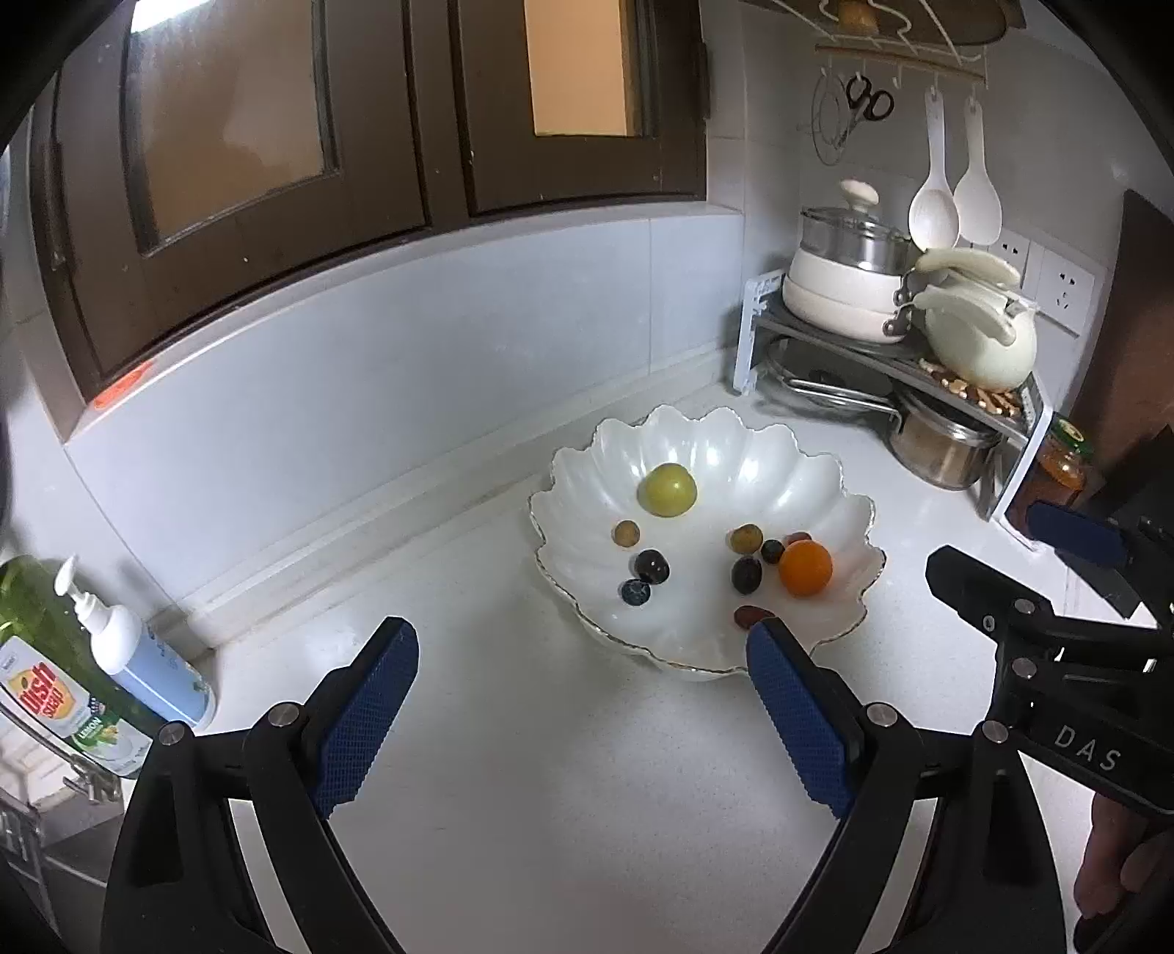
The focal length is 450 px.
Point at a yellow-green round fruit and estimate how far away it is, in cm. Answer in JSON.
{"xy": [666, 492], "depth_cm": 38.3}
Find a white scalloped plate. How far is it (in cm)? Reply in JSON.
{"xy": [752, 475], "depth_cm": 42.2}
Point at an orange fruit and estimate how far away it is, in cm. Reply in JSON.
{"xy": [805, 568], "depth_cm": 31.9}
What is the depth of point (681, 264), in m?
0.48
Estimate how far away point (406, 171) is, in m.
0.30
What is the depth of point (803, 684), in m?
0.08
